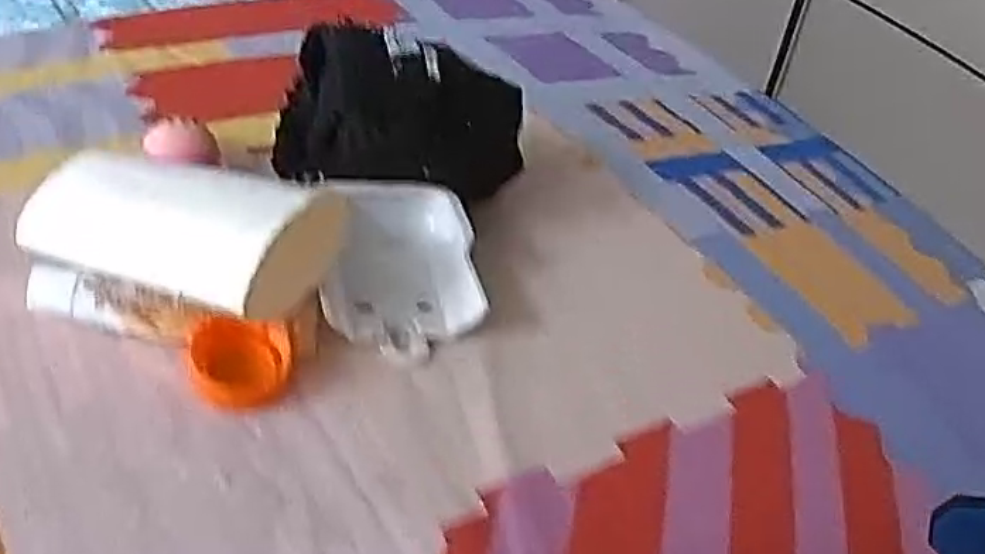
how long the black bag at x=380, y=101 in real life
88 mm
